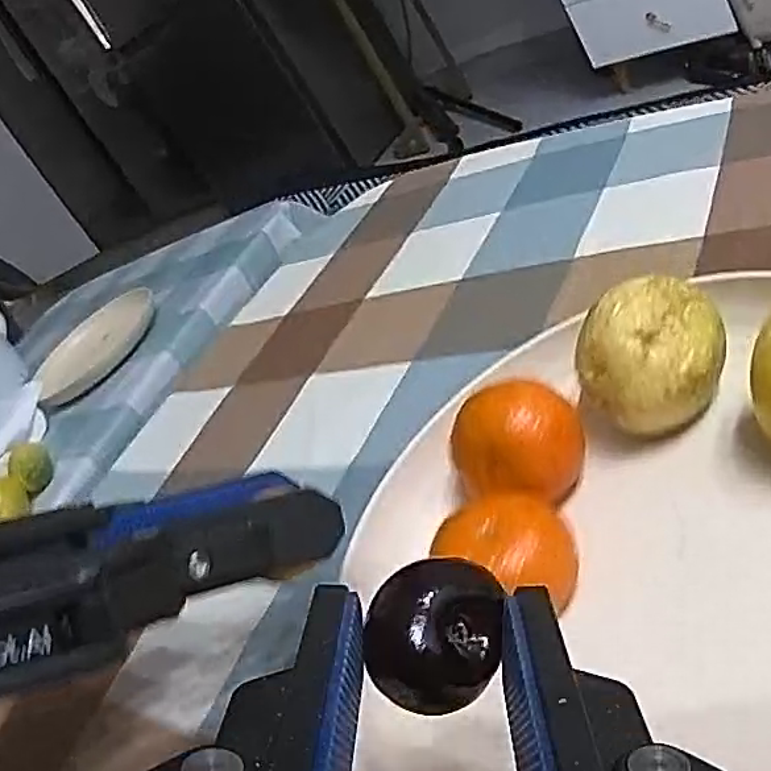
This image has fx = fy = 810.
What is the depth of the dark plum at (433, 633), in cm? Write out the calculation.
Physical size ≈ 2.5 cm
Endpoints: (425, 714), (441, 560)
Size in pixels = sqrt((441 - 425)^2 + (714 - 560)^2) = 155 px
Distance = focal length * physical size / size in pixels = 810 * 2.5 / 155 = 13.1 cm
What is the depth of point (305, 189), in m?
2.224
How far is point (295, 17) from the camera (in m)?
1.900
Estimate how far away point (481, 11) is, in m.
2.017
